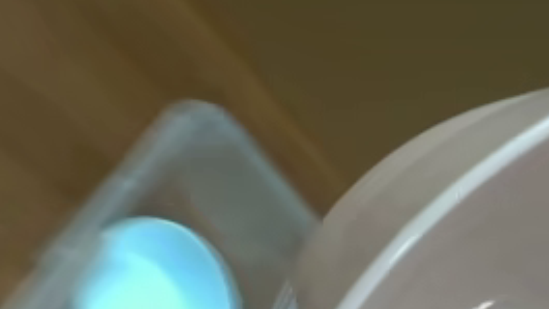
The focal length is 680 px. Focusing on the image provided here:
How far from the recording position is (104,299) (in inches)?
17.01

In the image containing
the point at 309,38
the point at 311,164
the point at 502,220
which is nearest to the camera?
the point at 502,220

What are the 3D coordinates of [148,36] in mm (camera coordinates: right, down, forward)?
(-107, -99, 570)

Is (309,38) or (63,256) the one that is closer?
(63,256)

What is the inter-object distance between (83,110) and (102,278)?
13.3cm

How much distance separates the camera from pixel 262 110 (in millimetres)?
637

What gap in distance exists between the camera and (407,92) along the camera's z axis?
591mm

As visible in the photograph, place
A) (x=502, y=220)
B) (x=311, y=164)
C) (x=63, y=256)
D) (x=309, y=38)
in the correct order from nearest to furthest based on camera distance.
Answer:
(x=502, y=220) < (x=63, y=256) < (x=309, y=38) < (x=311, y=164)

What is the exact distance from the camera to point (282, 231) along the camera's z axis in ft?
1.400

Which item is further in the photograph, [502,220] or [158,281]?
[158,281]

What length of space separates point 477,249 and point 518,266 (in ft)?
0.035

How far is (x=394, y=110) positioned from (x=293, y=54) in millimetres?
104

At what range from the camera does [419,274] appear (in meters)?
0.120

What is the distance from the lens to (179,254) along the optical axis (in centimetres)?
45.8

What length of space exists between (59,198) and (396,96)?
302 mm

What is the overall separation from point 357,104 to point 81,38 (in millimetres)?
250

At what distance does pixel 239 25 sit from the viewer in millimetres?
609

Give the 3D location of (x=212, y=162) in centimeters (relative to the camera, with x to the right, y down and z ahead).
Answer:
(-3.9, 0.5, 41.4)

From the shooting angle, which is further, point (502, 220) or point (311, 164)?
point (311, 164)

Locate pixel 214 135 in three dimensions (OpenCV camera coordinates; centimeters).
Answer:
(-3.6, -1.1, 40.0)

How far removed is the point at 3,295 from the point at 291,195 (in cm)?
18.9

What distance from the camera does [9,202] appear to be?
1.420ft

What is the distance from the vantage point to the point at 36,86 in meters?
0.477
